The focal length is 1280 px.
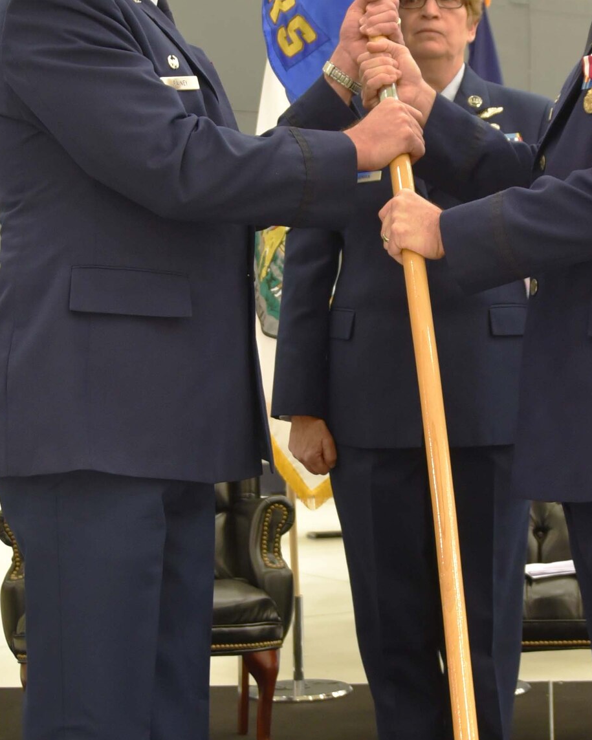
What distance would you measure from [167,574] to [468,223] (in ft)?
2.22

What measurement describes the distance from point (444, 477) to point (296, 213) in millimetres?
446

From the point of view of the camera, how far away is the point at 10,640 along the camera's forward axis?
11.4 feet

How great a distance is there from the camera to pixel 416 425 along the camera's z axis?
7.42 feet

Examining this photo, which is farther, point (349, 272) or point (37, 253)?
point (349, 272)

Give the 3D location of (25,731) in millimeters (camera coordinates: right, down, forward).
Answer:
(-369, 494, 1788)

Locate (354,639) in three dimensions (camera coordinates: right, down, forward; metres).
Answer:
(0.23, 1.04, 4.96)

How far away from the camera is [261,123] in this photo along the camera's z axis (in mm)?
3881

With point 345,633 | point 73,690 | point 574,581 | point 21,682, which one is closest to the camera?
point 73,690

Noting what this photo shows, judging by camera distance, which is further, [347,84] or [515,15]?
[515,15]

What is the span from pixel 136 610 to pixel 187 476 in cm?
20

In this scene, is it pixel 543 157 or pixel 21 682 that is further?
pixel 21 682

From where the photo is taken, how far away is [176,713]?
74.9 inches

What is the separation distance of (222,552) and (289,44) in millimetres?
1769

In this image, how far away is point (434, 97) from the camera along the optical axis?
7.07ft

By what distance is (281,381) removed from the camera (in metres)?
2.39

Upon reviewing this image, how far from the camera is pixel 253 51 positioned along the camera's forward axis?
171 inches

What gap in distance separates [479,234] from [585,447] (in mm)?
331

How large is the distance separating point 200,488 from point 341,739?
181 centimetres

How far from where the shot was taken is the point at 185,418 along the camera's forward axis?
1.83 m

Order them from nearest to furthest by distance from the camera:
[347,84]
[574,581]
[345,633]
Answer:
[347,84]
[574,581]
[345,633]

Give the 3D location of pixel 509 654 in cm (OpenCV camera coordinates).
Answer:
(40, 53, 236)

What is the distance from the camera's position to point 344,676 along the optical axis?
434 cm
